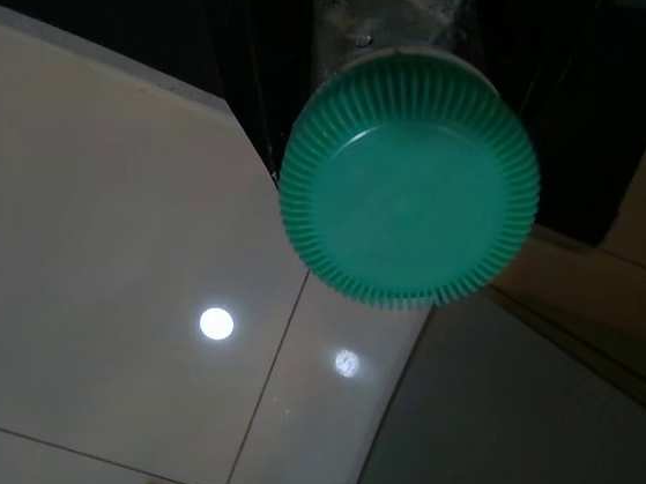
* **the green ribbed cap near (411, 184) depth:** 6.2 cm
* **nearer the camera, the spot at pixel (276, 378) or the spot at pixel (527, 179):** the spot at pixel (527, 179)
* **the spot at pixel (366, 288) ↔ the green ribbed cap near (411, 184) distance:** 1.8 cm
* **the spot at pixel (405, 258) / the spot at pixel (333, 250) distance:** 1.1 cm
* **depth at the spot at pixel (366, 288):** 7.0 cm
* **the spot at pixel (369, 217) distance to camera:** 6.4 cm
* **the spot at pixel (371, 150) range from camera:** 6.1 cm
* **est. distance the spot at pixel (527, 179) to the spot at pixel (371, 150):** 2.3 cm
